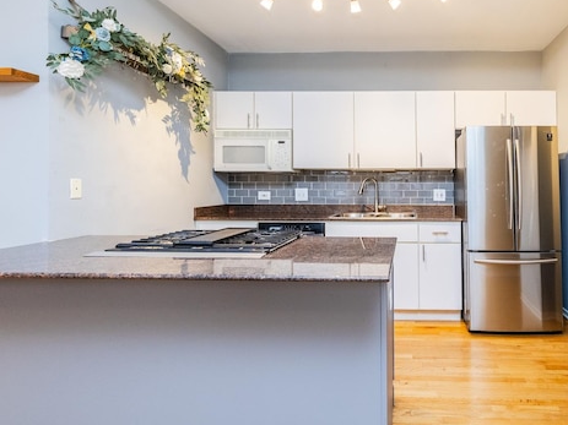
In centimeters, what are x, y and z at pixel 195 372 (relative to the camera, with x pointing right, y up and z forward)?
(-29, -52, 168)

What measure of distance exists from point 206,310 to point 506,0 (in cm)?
314

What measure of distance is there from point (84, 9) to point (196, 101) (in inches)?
46.8

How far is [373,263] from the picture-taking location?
1.60 metres

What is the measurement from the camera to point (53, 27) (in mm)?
2361

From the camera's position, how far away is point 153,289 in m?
1.66

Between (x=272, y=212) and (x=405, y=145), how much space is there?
136cm

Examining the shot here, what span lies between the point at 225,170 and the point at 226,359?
306 cm

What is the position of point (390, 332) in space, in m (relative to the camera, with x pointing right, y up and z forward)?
(0.47, -0.53, 2.30)

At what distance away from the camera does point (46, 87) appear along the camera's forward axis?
7.65ft

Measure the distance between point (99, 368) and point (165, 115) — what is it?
220 cm

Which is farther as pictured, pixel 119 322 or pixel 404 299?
pixel 404 299

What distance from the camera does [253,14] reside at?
3829mm

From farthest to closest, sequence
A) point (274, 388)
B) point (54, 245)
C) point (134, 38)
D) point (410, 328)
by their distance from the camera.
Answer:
point (410, 328) → point (134, 38) → point (54, 245) → point (274, 388)

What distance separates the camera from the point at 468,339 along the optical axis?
388 cm

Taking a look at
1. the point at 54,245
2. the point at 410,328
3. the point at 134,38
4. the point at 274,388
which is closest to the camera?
the point at 274,388

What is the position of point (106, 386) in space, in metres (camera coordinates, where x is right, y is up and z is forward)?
(-0.59, -0.58, 1.69)

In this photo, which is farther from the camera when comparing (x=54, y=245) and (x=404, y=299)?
(x=404, y=299)

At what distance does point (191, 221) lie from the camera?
413 cm

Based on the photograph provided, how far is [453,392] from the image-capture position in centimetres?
283

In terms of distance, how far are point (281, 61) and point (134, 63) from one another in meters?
2.32

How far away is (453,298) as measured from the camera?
14.2 ft

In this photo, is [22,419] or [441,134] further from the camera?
[441,134]
